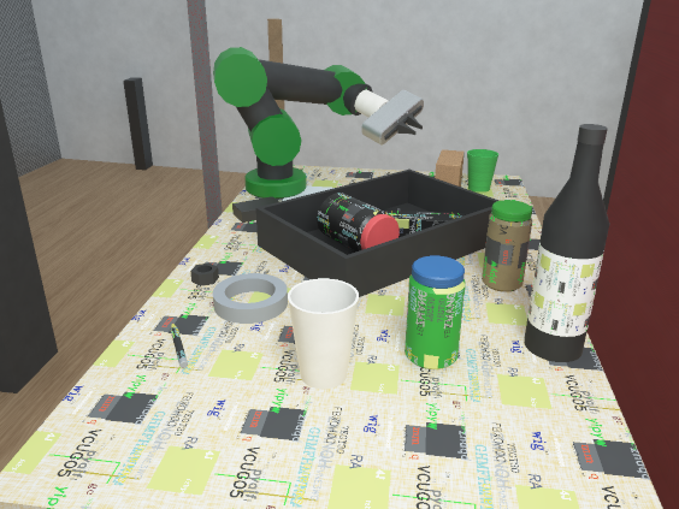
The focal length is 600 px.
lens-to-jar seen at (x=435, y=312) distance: 72 centimeters
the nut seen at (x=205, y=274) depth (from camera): 96 centimeters
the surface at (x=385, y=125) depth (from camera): 139 centimeters
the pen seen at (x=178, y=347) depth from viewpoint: 79 centimeters
